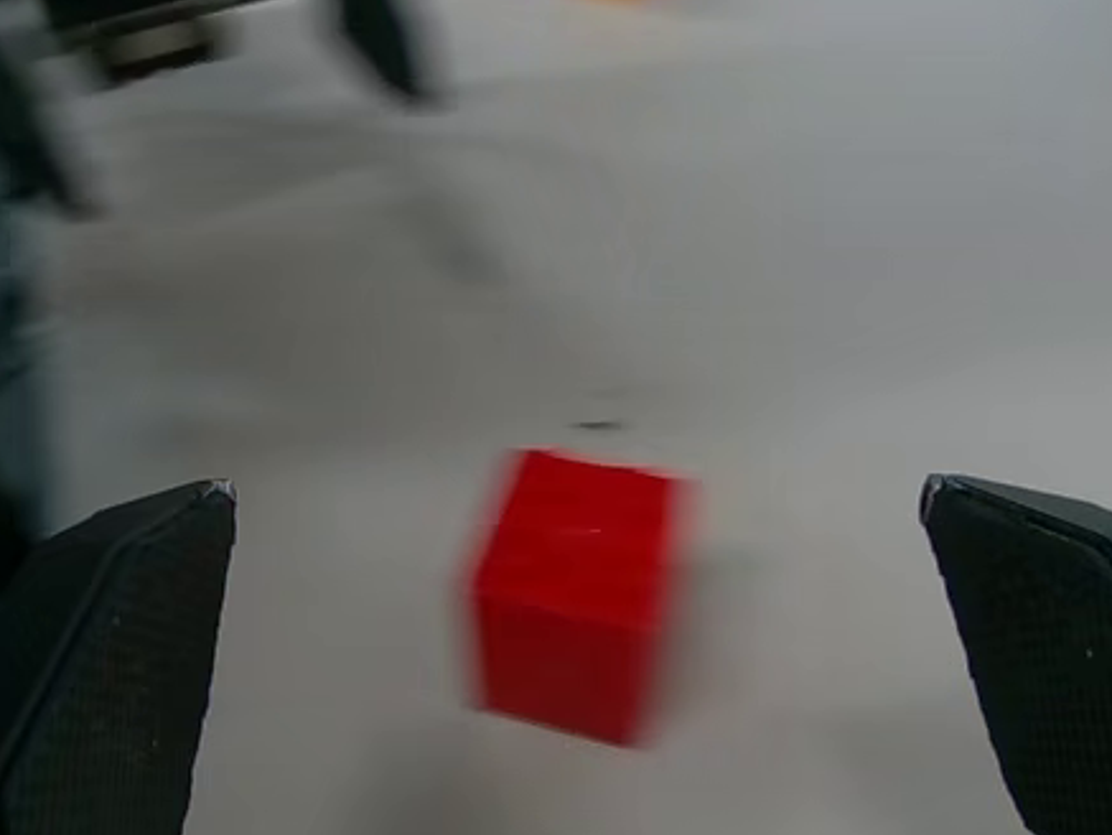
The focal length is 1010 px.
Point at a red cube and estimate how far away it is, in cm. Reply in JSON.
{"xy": [571, 589], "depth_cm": 14.7}
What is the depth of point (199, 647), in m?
0.090
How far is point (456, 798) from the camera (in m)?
0.156
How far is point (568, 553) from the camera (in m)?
0.152
